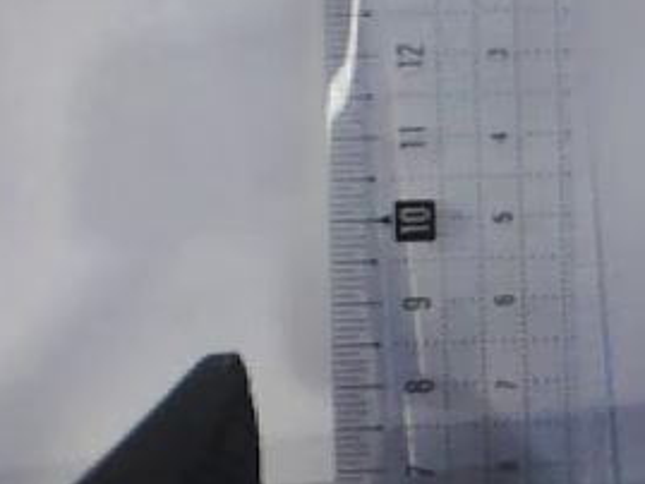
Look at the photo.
Comparing point 183,432 with point 32,240, the object at greater depth is point 32,240.
The picture puts point 75,20 at a depth of 14.8 cm.
In camera coordinates, point 221,367 has a depth of 11.6 cm.
Seen from the camera, point 533,461 lies at a depth of 14.9 cm.
Point 221,367 lies at a distance from point 32,240 of about 4.8 cm.
The picture puts point 159,25 at a depth of 14.7 cm.
The distance from point 75,20 to point 56,82 is 0.8 cm.
In this image, the depth of point 56,82 is roughly 14.9 cm.
